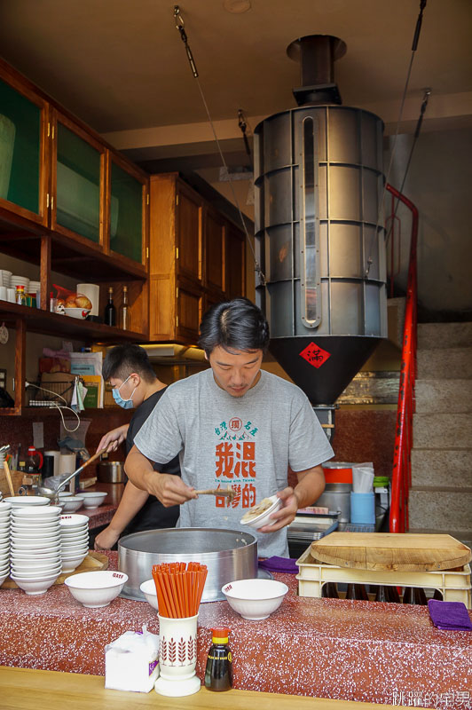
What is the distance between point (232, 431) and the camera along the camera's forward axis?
2.08 meters

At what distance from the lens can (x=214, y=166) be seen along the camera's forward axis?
5145 millimetres

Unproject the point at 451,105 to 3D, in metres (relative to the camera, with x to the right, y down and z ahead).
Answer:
(1.43, -1.66, 4.25)

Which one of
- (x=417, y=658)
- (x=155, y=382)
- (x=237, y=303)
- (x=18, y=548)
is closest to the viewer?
(x=417, y=658)

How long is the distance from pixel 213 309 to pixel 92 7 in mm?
2283

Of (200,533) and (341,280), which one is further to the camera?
(341,280)

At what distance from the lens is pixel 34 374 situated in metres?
4.04

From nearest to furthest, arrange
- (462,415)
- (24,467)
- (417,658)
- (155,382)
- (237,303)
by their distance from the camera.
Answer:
(417,658) → (237,303) → (155,382) → (24,467) → (462,415)

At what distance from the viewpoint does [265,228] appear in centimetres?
388

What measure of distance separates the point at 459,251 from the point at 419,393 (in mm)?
2654

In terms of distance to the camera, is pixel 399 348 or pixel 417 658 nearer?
pixel 417 658

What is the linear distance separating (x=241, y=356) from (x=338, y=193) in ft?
6.84

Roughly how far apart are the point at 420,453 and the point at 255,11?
300 centimetres

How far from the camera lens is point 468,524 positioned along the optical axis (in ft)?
13.3

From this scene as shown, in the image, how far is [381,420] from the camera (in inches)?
198

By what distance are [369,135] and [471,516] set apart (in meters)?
2.45

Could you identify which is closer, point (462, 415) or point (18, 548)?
point (18, 548)

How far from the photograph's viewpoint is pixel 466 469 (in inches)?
172

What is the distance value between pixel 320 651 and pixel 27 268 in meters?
3.23

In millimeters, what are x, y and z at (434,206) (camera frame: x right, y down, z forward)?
(2246, -1684, 7223)

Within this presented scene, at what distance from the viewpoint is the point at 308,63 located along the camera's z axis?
3.68 meters

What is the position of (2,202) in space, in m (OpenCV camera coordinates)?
(-1.09, -0.71, 2.98)

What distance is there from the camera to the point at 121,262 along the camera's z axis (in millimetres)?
4211
